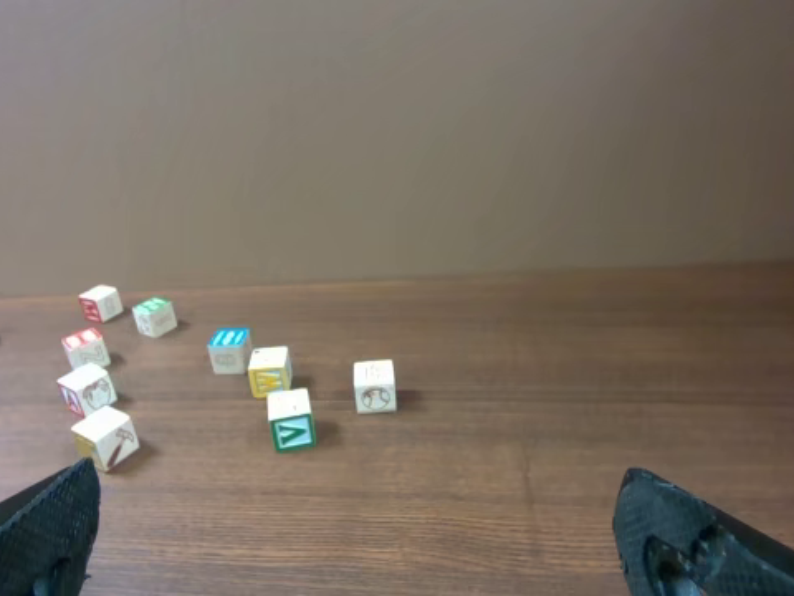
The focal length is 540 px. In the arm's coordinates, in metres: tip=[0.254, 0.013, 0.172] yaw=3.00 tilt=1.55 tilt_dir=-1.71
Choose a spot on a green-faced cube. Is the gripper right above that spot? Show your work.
Green-faced cube: at (290, 419)
Going straight down, the gripper lands: below the picture
Offset right in the picture: about -0.060 m
Offset up in the picture: about 0.226 m
Picture right, in the arm's axes = (cos(yaw), sin(yaw)) = (cos(3.00), sin(3.00)) = (-0.990, 0.141)
Picture up, in the arm's axes = (-sin(yaw), cos(yaw)) = (-0.141, -0.990)
Move = offset right * picture right + offset up * picture up = -0.060 * (-0.990, 0.141) + 0.226 * (-0.141, -0.990) = (0.028, -0.232) m
Goal = tip + move = (0.254, 0.013) + (0.028, -0.232) = (0.282, -0.219) m
Length of the move = sqrt(0.028^2 + (-0.232)^2) = 0.234 m
Lined up (within 0.02 m)? 0.234 >= 0.02, so no
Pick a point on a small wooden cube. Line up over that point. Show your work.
Small wooden cube: at (106, 437)
Going straight down, the gripper lands: below the picture
Offset right in the picture: about -0.188 m
Offset up in the picture: about 0.218 m
Picture right, in the arm's axes = (cos(yaw), sin(yaw)) = (cos(3.00), sin(3.00)) = (-0.990, 0.141)
Picture up, in the arm's axes = (-sin(yaw), cos(yaw)) = (-0.141, -0.990)
Move = offset right * picture right + offset up * picture up = -0.188 * (-0.990, 0.141) + 0.218 * (-0.141, -0.990) = (0.155, -0.242) m
Goal = tip + move = (0.254, 0.013) + (0.155, -0.242) = (0.409, -0.229) m
Length of the move = sqrt(0.155^2 + (-0.242)^2) = 0.287 m
Lined up before the move (within 0.02 m)? 0.287 >= 0.02, so no
